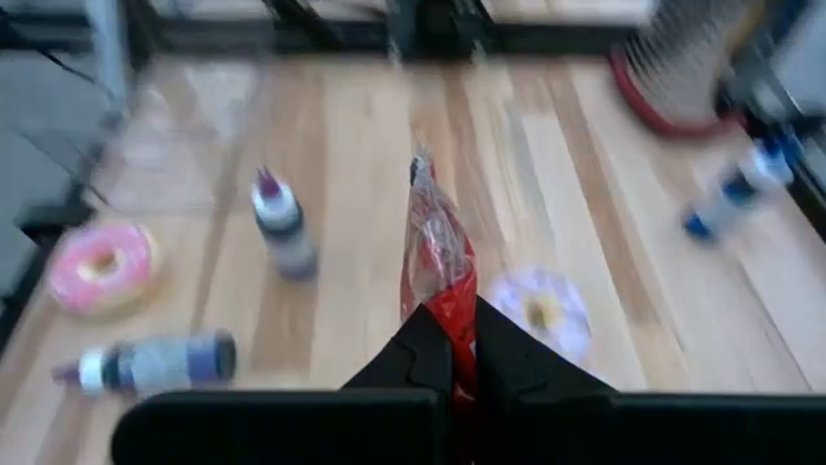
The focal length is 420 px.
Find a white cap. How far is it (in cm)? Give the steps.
Location: (93, 361)
Edge pixels: (93, 349), (93, 394)
Apparent size = 394 - 349 = 45 px
Real size: about 3.1 cm
Distance = focal length * real size / apparent size = 420 * 3.1 / 45 = 28.9 cm
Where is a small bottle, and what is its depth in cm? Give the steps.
Location: (279, 215)
Edge pixels: (262, 231), (302, 217)
Apparent size = sqrt((302 - 262)^2 + (231 - 217)^2) = 42 px
Real size: about 3.1 cm
Distance = focal length * real size / apparent size = 420 * 3.1 / 42 = 31.0 cm
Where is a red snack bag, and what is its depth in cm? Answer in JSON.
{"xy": [440, 266], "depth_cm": 9.3}
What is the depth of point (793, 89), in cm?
48.6
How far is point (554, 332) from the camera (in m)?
0.316
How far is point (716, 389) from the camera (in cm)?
32.6
